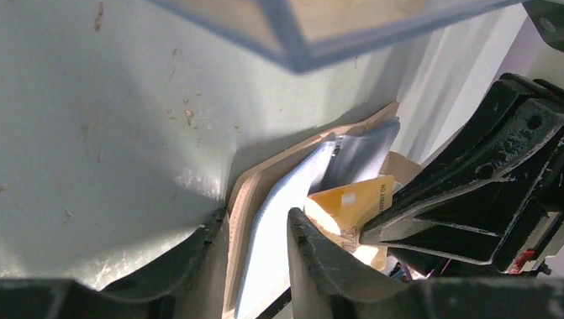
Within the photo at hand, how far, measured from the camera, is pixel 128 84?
0.09m

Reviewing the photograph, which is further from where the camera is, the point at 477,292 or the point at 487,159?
the point at 487,159

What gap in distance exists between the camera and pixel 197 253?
9.2cm

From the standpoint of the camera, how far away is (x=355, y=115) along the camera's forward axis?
211 mm

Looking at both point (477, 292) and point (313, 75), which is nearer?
point (477, 292)

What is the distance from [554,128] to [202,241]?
173mm

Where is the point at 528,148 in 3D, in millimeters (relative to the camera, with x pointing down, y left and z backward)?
(-5, -121, -186)

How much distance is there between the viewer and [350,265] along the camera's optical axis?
0.09 meters

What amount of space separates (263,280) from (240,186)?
0.09 metres

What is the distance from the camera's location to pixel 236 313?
209 mm

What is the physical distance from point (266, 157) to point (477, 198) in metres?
0.14

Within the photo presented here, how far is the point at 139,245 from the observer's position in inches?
4.61

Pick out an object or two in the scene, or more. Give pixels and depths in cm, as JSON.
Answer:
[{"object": "card holder", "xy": [266, 228], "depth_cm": 17.9}]

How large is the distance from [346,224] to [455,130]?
1.224 feet

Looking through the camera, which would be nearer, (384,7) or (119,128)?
(119,128)

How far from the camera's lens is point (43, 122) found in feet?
0.24

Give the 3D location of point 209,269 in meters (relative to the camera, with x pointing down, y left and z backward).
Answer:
(0.028, 0.018, -0.090)

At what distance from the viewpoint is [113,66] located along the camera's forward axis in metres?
0.08
